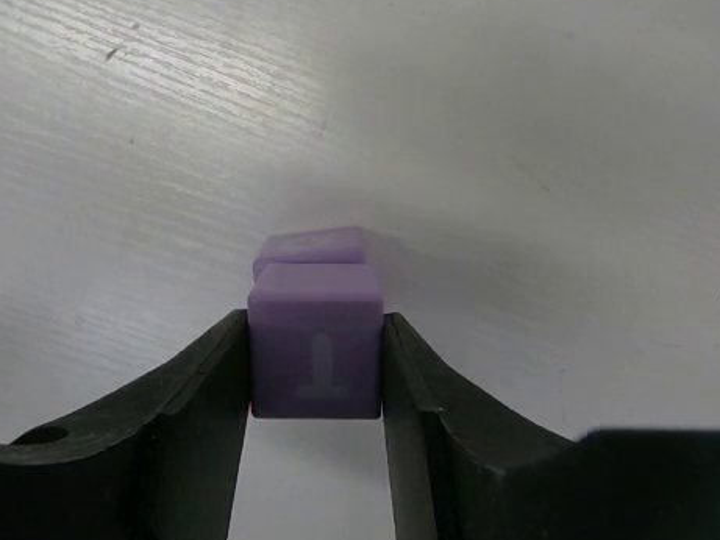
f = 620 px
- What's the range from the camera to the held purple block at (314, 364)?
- The depth is 136 millimeters.
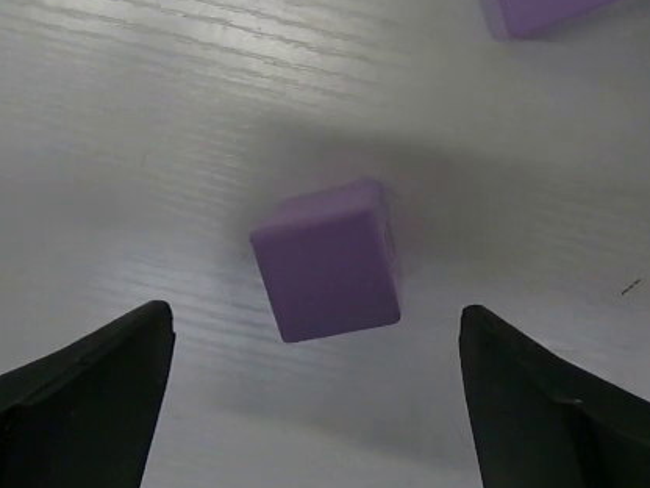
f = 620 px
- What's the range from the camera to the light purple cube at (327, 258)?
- The depth is 142 millimeters.
